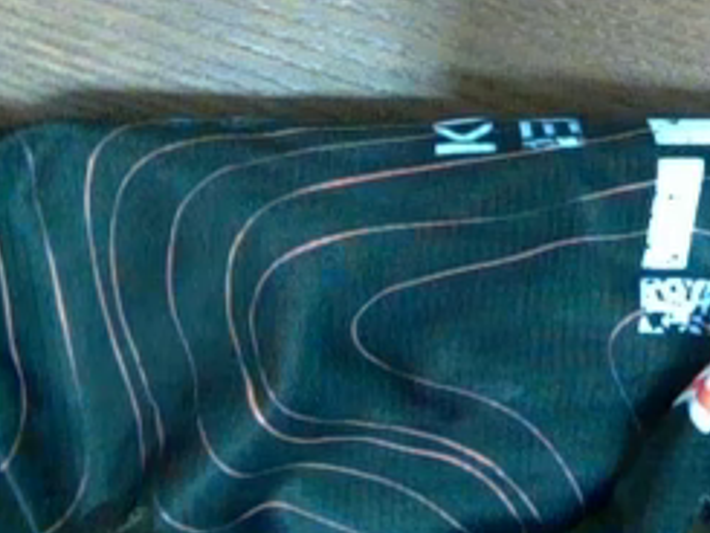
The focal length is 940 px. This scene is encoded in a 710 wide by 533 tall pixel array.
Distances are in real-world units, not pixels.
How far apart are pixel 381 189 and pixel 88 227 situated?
0.061 metres

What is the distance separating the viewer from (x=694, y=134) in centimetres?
18.2

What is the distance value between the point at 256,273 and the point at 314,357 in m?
0.021

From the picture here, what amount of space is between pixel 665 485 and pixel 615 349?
28 mm

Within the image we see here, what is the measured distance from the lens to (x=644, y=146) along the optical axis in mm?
182

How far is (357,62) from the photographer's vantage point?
7.76 inches

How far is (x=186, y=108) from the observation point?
8.05 inches

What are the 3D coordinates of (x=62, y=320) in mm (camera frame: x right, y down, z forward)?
(-61, 11, 204)

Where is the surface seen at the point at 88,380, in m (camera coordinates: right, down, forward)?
(-0.056, 0.024, 0.205)

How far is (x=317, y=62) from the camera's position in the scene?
198mm

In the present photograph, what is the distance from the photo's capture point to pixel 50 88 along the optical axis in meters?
0.207

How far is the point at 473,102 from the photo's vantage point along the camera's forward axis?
0.196 metres

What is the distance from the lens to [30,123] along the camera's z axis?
0.210m

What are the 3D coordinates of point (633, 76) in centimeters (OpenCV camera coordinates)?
(5.8, -3.9, 19.0)

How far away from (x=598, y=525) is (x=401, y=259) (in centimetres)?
6.7

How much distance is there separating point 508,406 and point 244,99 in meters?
0.085

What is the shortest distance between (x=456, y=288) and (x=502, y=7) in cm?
5.9

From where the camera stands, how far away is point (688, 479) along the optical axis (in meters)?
0.182
